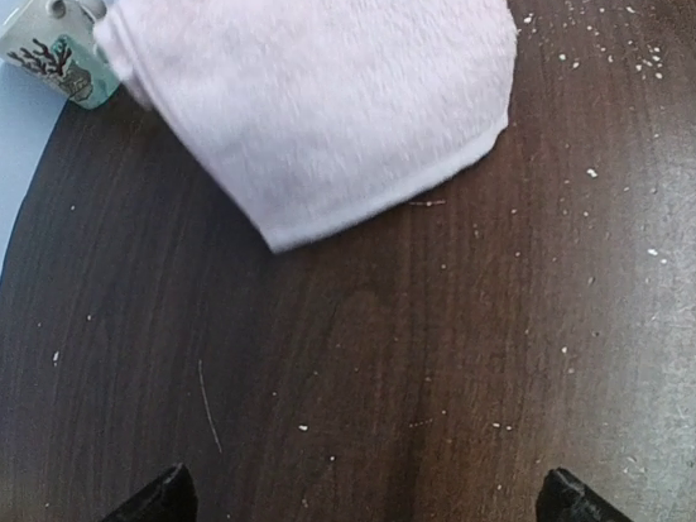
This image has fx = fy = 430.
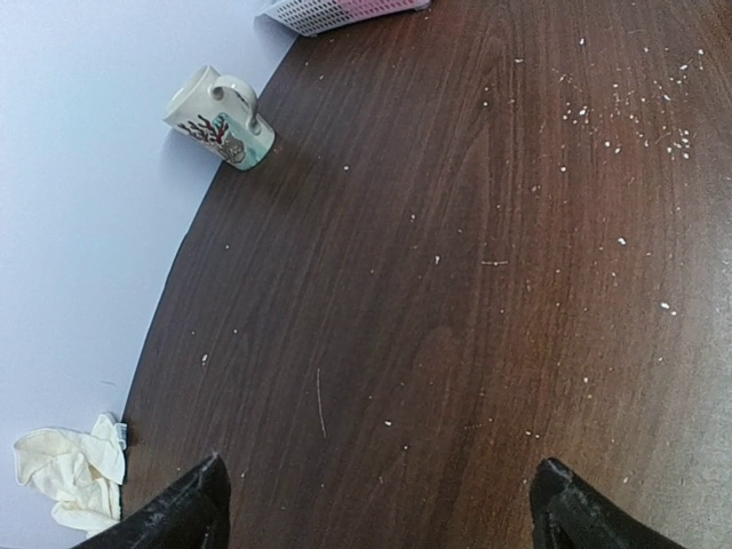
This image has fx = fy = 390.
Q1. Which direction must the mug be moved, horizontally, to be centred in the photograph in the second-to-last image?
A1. Right.

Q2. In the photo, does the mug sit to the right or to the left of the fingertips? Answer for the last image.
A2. Left.

